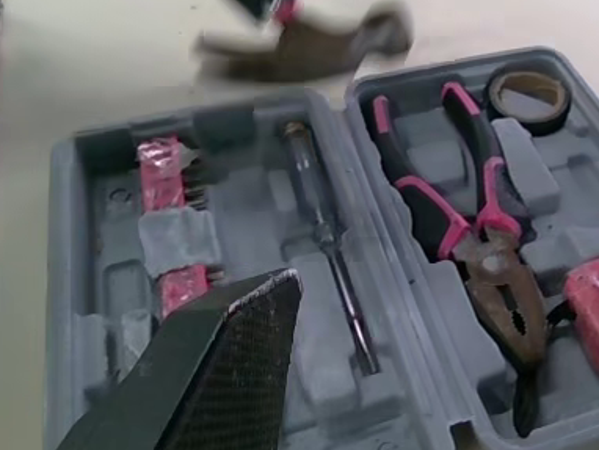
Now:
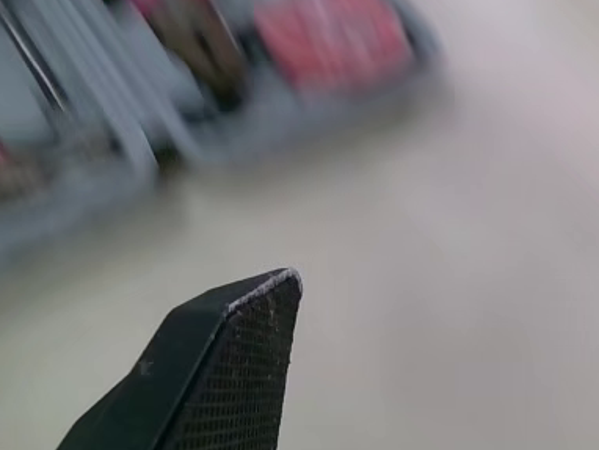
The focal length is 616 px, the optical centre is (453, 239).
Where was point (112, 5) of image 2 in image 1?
[431, 254]
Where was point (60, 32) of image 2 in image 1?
[383, 285]
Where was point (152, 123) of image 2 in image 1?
[459, 415]
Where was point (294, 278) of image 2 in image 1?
on the gripper
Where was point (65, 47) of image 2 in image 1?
[386, 306]
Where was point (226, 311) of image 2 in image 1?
on the gripper
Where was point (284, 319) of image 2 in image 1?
on the gripper
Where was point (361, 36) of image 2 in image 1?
out of view
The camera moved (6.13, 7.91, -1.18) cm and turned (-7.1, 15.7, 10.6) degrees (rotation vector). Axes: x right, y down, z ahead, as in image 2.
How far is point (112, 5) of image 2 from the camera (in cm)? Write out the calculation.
Same point in image 1: (431, 254)
Lens distortion: small
With the camera's turn undone = (431, 254) rotated by (7.1, -15.7, -10.6) degrees = (252, 197)
Shift in y = 197 - 5 = 192 px
Pixels from centre = 197 - 239 = -42 px
Depth = (focal length * move down - pixels from centre * move ahead) / shift = (616 * 7.91 - (-42) * (-1.18)) / 192 = (4872.56 - 49.56) / 192 = 4823 / 192 = 25.1 cm
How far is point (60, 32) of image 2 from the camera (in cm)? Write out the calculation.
Same point in image 1: (383, 285)
Lens distortion: small
With the camera's turn undone = (383, 285) rotated by (7.1, -15.7, -10.6) degrees = (207, 238)
Shift in y = 238 - 32 = 206 px
Pixels from centre = 238 - 239 = -1 px
Depth = (focal length * move down - pixels from centre * move ahead) / shift = (616 * 7.91 - (-1) * (-1.18)) / 206 = (4872.56 - 1.18) / 206 = 4871.38 / 206 = 23.6 cm
